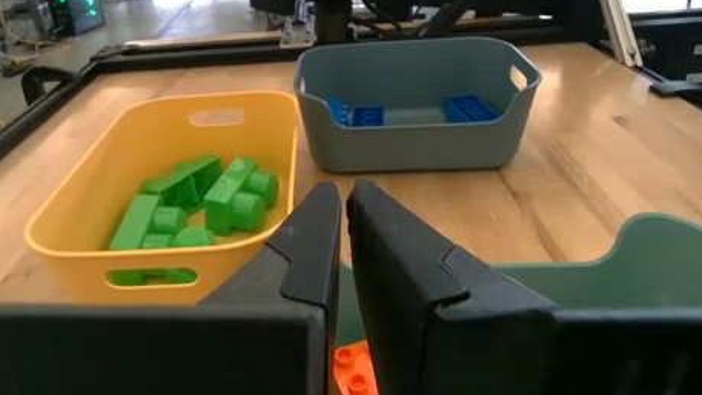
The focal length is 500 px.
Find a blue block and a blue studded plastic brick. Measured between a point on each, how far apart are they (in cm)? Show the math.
Blue block: at (366, 114), depth ≈ 49.5 cm
Blue studded plastic brick: at (466, 106), depth ≈ 49.6 cm
Gap in the image plane ≈ 10.1 cm
Depth gap = 49.6 - 49.5 = 0.1 cm
Distance = √(gap in the image plane² + depth gap²) = √(10.1² + 0.1²) = 10.1 cm
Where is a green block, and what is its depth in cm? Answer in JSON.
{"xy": [134, 226], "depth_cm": 34.2}
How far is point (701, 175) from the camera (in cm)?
39.6
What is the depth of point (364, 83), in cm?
52.6
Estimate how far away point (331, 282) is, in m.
0.068
